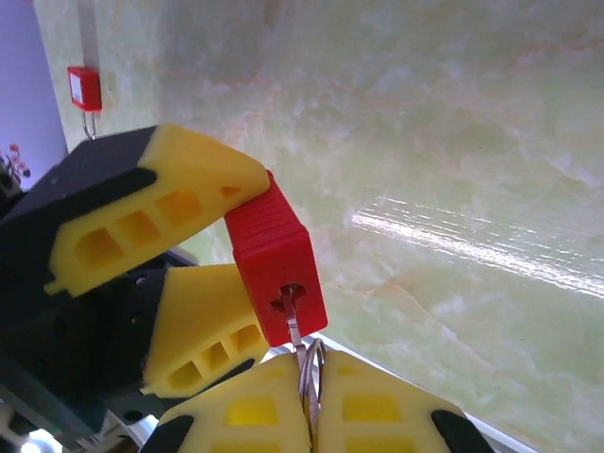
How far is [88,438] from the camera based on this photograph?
11.9 centimetres

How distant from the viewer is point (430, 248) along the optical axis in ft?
0.744

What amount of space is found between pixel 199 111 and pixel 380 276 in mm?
216

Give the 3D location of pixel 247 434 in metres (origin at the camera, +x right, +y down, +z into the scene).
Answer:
(-0.009, 0.033, 0.059)

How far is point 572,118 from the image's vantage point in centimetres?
16.3

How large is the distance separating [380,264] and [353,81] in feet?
0.398

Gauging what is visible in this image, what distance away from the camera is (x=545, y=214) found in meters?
0.181

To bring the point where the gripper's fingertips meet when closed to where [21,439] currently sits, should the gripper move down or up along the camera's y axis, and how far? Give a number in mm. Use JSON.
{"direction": "down", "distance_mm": 28}

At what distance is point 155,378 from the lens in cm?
11.7

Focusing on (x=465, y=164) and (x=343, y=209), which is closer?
(x=465, y=164)

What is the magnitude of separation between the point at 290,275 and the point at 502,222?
14.8cm

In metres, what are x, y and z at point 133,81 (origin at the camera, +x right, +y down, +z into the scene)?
(-0.183, -0.155, 0.389)

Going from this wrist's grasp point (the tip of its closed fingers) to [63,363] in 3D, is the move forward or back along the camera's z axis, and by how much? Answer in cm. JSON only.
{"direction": "forward", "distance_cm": 2.1}

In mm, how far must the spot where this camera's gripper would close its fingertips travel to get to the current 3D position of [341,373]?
17

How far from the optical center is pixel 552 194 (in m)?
0.177

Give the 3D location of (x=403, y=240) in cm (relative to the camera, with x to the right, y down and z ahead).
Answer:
(6.4, 0.8, 23.7)

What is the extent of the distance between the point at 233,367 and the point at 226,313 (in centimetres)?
2.0

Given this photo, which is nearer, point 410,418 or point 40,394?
point 410,418

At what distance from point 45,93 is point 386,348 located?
0.677 meters

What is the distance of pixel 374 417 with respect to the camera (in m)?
0.072

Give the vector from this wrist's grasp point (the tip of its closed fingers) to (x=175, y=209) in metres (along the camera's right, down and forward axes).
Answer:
(-0.038, -0.042, 0.011)

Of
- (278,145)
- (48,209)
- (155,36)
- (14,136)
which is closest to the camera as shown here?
(48,209)

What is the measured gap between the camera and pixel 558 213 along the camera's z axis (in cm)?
17.8

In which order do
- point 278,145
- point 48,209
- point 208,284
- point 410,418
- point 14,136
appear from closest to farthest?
point 410,418 → point 48,209 → point 208,284 → point 278,145 → point 14,136

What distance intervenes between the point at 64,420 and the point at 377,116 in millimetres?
207

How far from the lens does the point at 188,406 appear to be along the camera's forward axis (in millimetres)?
67

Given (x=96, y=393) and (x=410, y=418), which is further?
(x=96, y=393)
